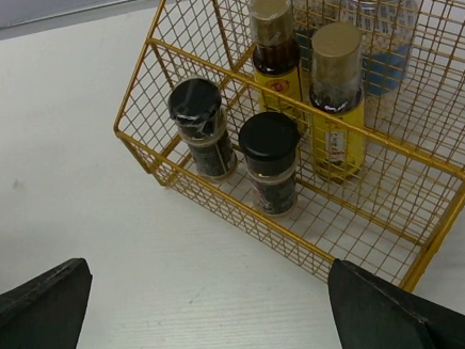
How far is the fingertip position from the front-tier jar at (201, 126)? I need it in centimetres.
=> 18.3 cm
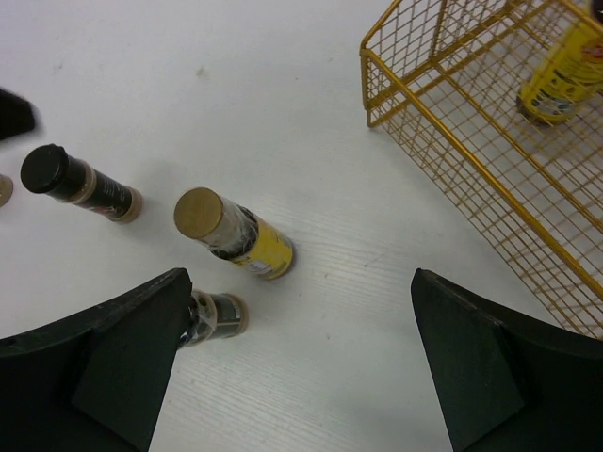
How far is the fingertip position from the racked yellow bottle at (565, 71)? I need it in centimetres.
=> 21.8 cm
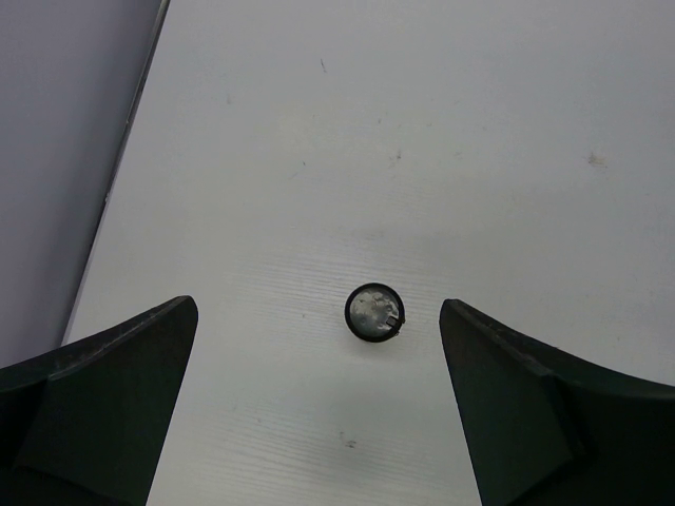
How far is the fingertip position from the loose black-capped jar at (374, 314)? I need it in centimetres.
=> 13.2 cm
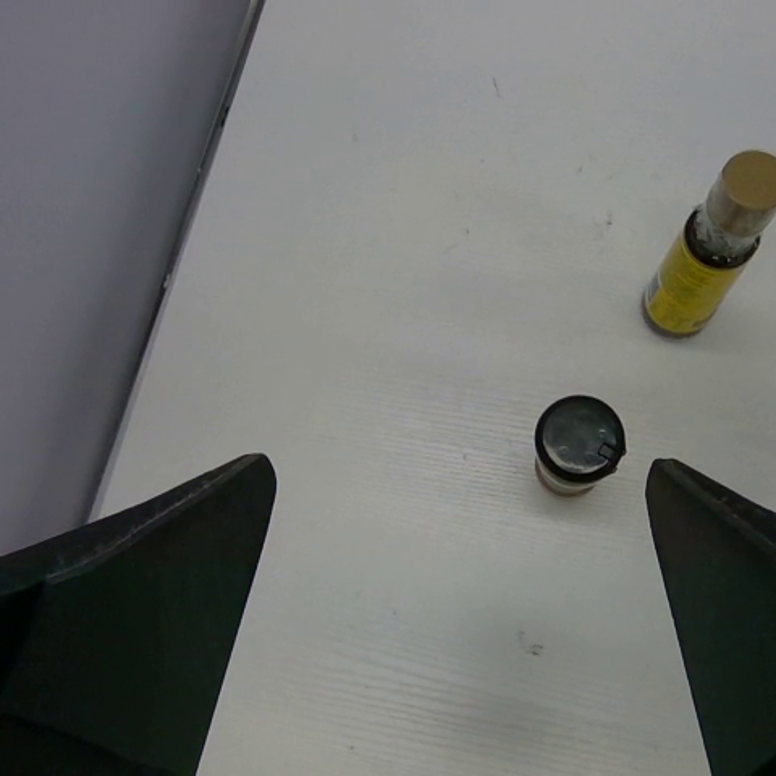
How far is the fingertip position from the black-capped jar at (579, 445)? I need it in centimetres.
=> 14.1 cm
